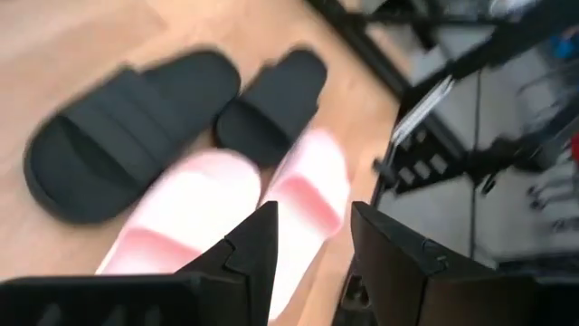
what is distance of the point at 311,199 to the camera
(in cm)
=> 32.8 cm
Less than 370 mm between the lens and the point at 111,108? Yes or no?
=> Yes
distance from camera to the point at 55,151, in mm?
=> 229 mm
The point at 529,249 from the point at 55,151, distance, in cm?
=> 364.5 cm
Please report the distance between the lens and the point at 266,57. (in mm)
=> 447 mm
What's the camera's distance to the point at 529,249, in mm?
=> 2781 mm
